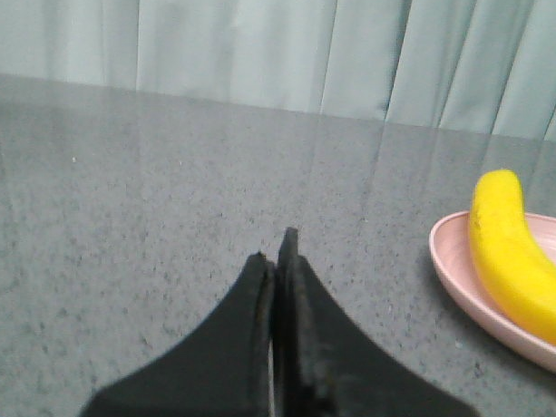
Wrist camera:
Query: Order the point at <323, 17> and the point at <271, 288> by distance to the camera: which is closest?
Result: The point at <271, 288>.
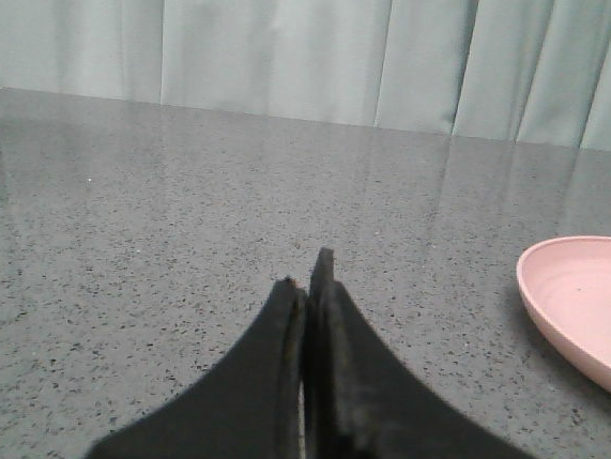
Query: Order the point at <277, 107> and the point at <241, 226> by distance to the camera: which is closest?
Result: The point at <241, 226>.
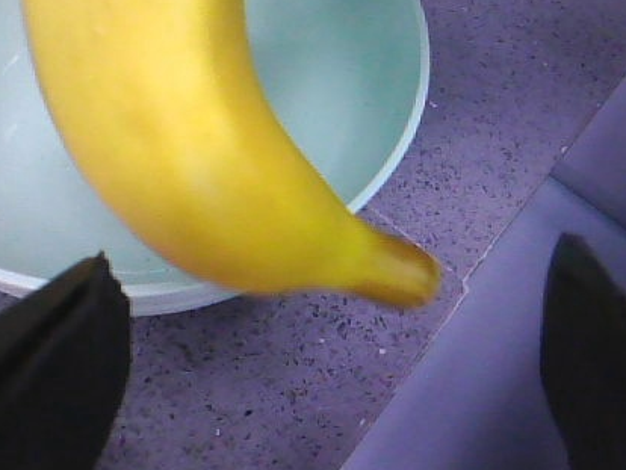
Query: Order the point at <605, 439> and the point at <129, 393> by distance to the camera: which is closest?
Result: The point at <605, 439>.
